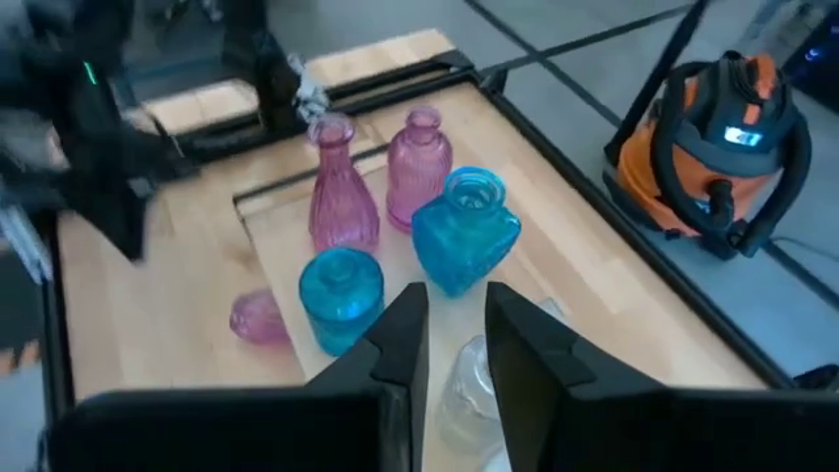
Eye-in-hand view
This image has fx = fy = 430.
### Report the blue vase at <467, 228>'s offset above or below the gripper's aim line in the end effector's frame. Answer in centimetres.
5 down

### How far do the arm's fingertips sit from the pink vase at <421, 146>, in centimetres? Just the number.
28

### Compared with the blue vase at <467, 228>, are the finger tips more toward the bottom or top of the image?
bottom

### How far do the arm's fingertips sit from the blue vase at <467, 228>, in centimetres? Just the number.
22

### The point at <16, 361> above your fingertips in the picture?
no

